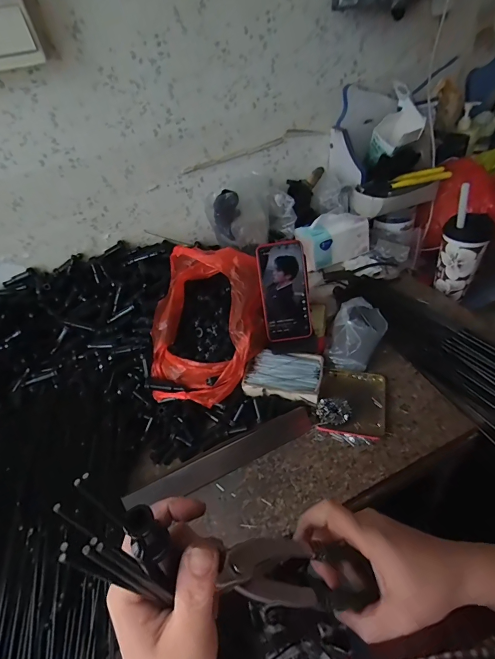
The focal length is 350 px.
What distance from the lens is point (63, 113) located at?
632mm

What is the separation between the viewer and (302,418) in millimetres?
538

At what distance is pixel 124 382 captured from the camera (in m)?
0.624

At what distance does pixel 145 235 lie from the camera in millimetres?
820

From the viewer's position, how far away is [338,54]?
2.507 feet

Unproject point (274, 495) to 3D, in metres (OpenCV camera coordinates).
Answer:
(0.037, 0.225, 0.473)

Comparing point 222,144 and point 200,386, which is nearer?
point 200,386

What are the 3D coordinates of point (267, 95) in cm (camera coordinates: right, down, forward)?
(4.3, -50.7, 75.7)

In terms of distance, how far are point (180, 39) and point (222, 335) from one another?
546 mm

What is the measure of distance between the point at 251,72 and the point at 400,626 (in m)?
0.881

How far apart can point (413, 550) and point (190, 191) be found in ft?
2.540

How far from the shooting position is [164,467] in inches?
20.79

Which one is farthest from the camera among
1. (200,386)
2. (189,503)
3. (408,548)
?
(200,386)

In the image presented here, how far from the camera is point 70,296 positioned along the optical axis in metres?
0.727

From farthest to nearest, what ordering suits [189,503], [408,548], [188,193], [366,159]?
[366,159], [188,193], [408,548], [189,503]

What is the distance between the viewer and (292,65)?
2.419 feet

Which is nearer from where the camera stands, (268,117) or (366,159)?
(268,117)

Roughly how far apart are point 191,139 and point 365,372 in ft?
1.948

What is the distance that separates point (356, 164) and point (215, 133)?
0.337 meters

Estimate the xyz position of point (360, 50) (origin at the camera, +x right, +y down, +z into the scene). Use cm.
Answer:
(25.1, -62.2, 77.8)

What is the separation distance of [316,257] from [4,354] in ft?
2.179

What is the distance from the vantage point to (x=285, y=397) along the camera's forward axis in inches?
22.34
